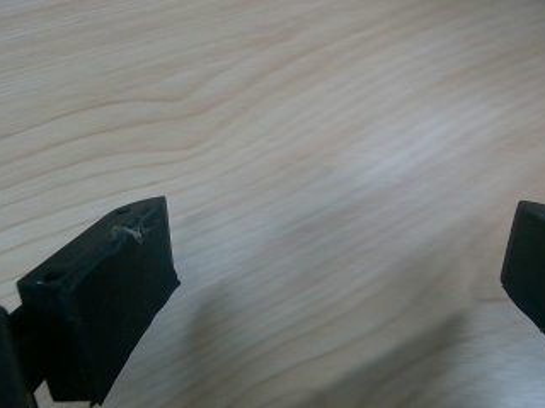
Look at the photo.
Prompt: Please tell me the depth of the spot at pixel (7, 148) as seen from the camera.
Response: The spot at pixel (7, 148) sits about 14.6 cm away.

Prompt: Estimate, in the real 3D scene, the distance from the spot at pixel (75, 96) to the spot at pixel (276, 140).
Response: That's roughly 8.6 cm.

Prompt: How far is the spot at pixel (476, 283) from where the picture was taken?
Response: Somewhere near 10.9 cm.

